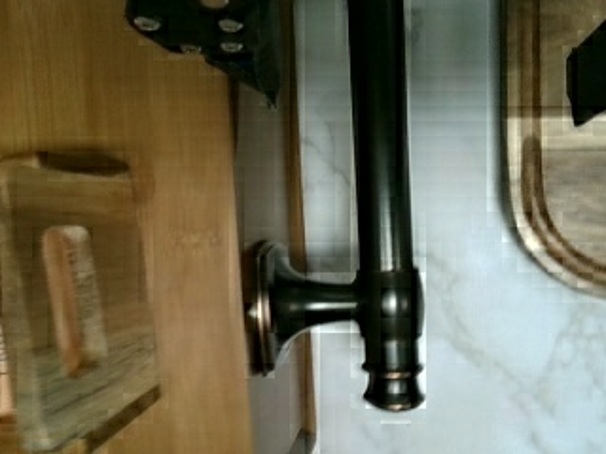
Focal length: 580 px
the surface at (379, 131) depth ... 22.5 cm.
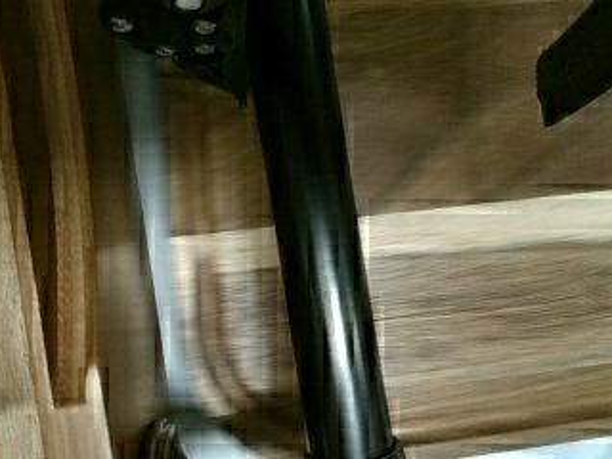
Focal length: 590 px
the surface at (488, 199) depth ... 22.3 cm.
